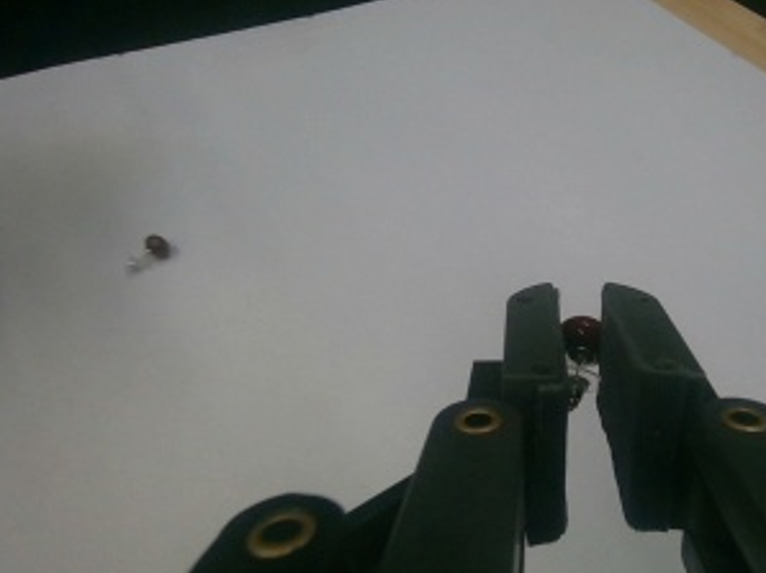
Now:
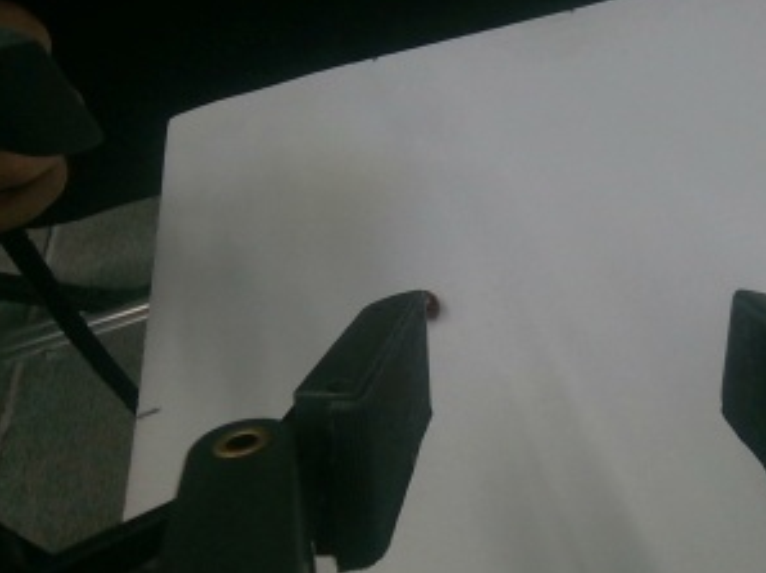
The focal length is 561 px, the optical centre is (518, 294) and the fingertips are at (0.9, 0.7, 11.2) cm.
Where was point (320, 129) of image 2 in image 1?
[64, 114]
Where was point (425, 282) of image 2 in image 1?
[159, 230]
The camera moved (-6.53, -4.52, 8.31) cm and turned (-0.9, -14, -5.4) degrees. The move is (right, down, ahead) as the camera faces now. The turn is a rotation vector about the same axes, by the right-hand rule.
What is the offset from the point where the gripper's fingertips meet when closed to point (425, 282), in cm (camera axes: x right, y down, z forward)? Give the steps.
In image 1: (159, 230)
Lens distortion: small
With the camera's turn undone = (159, 230) rotated by (0.9, 14, 5.4) degrees = (335, 205)
Shift in x = 335 - 425 = -90 px
Pixels from centre = 335 - 518 = -183 px
Depth = (focal length * move right - pixels from centre * move ahead) / shift = (561 * (-6.53) - (-183) * 8.31) / (-90) = (-3663.33 - (-1520.73)) / (-90) = -2142.6 / (-90) = 23.8 cm
Right of the camera = (x - centre x) * depth / focal length = (425 - 518) * 23.8 / 561 = -3.9 cm
Down from the camera = (y - centre y) * depth / focal length = (282 - 294) * 23.8 / 561 = -0.5 cm
Offset = (right, down, depth) - fingertips = (-3.9, -0.5, 23.8) - (0.9, 0.7, 11.2) = (-4.8, -1.2, 12.6) cm
Would closing now pinch that exact spot? no
